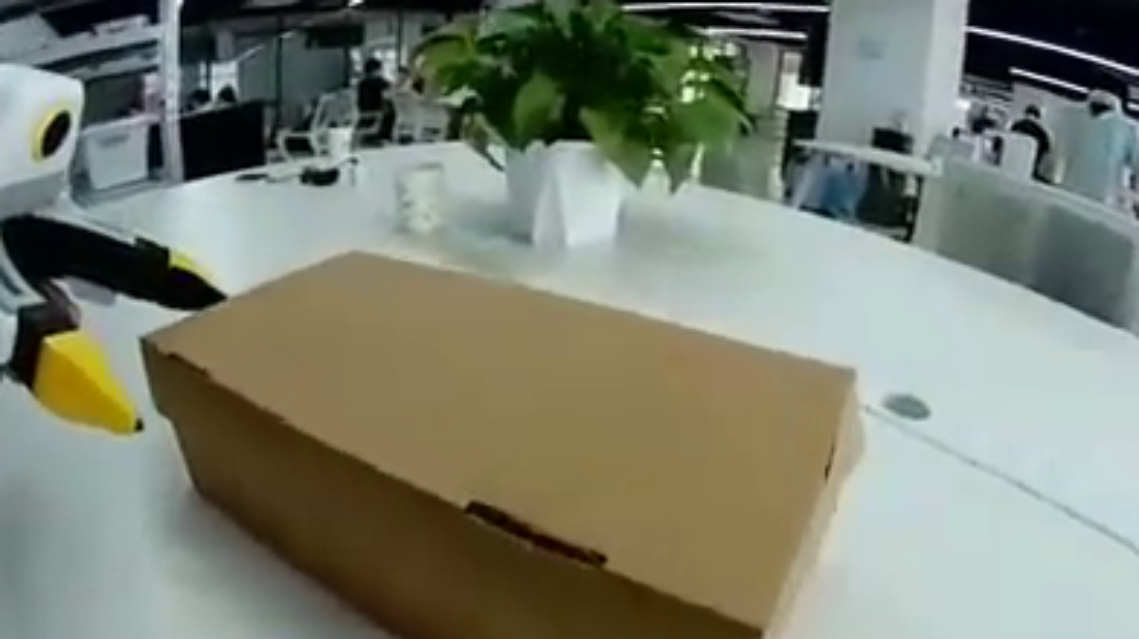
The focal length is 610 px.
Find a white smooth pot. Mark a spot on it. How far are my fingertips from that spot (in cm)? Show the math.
Where the fingertips would meet: at (654, 631), depth ≈ 12.8 cm
White smooth pot: at (565, 193), depth ≈ 67.1 cm
Ahead = object depth − fingertip depth = 67.1 − 12.8 = 54.3 cm
Right of the fingertips ≈ -5.5 cm
Down from the fingertips ≈ -26.9 cm
Distance = √(ahead² + right² + down²) = √(54.3² + (-5.5)² + (-26.9)²) = 60.8 cm
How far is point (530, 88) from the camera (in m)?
0.537
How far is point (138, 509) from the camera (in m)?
0.255
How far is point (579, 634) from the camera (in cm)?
15.5
